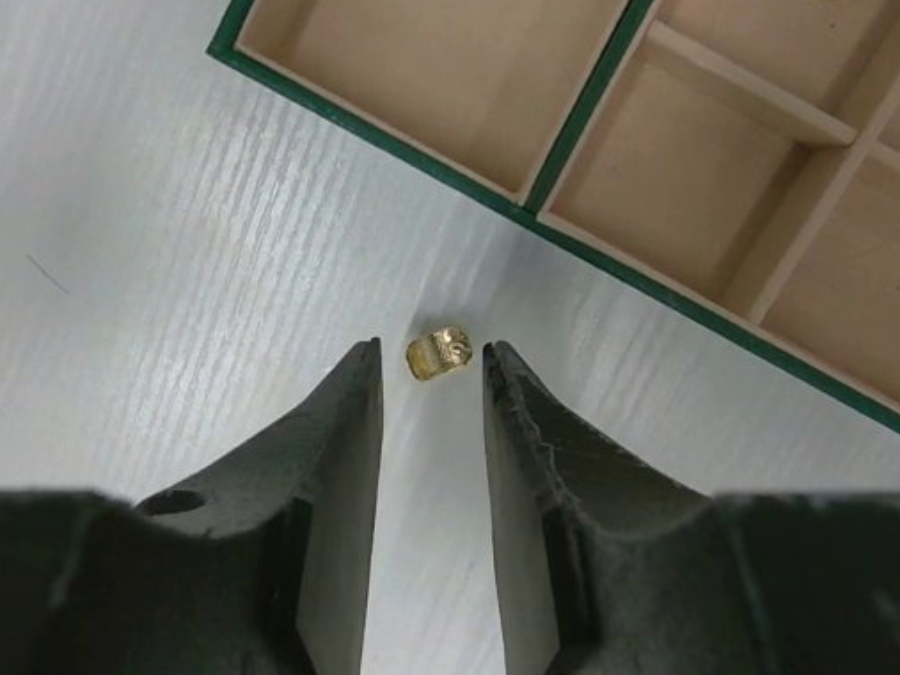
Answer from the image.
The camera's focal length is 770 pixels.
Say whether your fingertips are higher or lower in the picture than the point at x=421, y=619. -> higher
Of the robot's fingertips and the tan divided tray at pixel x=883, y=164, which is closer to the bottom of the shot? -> the robot's fingertips
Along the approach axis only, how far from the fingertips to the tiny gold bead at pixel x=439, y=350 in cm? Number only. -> 1.0
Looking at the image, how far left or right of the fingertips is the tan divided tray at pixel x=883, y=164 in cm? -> right: 8.5
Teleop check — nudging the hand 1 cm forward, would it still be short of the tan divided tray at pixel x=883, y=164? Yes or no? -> yes
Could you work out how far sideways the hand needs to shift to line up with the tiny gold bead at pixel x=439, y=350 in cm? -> right: 0.2
